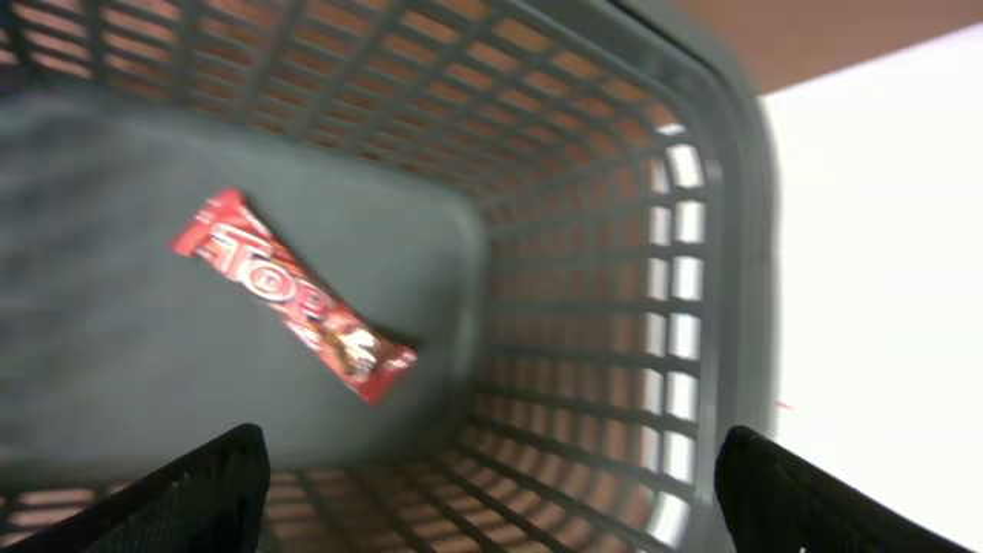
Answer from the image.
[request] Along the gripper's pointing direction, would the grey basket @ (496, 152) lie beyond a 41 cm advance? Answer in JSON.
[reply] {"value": false}
